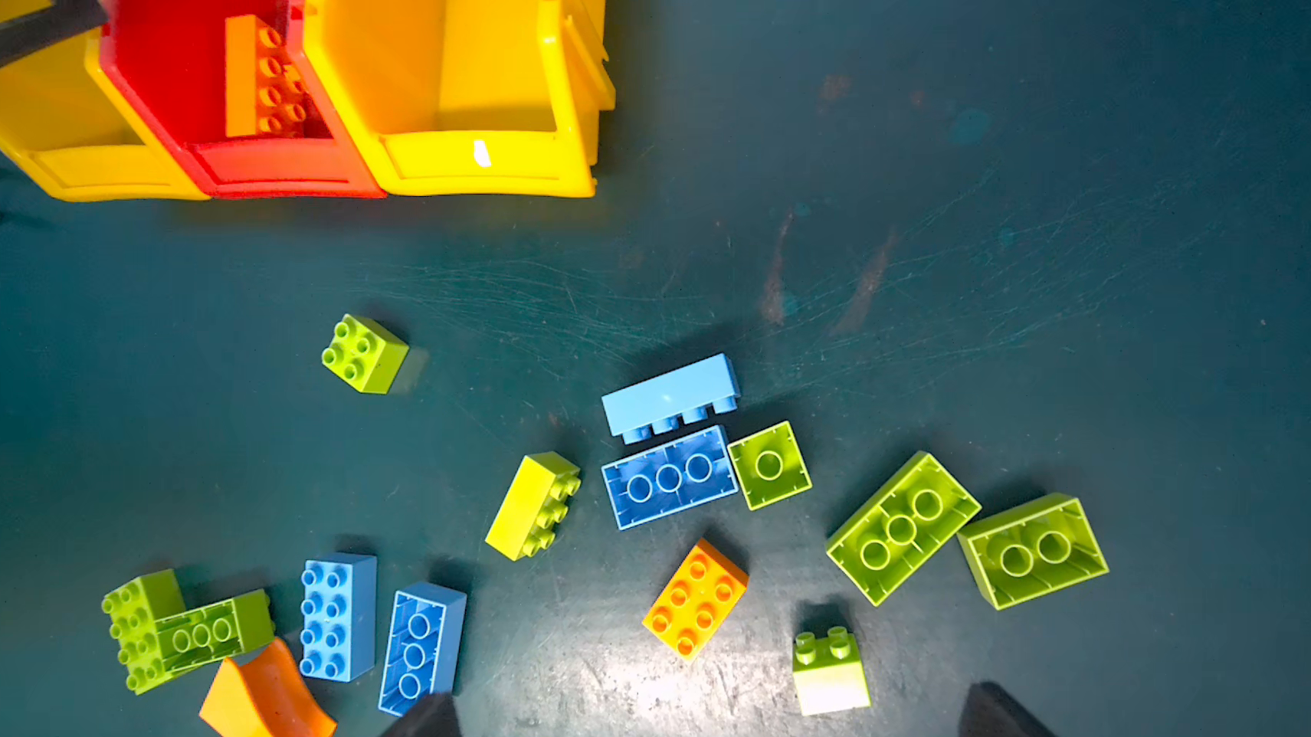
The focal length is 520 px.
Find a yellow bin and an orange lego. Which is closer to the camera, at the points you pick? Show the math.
Yellow bin: at (470, 90), depth ~ 29.8 cm
Orange lego: at (695, 604), depth ~ 25.9 cm
Compare the depths: 25.9 < 29.8
Closer to the camera: orange lego
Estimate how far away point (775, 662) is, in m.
0.271
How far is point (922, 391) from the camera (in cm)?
25.7
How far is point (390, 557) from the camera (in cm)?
31.2
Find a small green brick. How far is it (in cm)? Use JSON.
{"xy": [1032, 550], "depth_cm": 22.9}
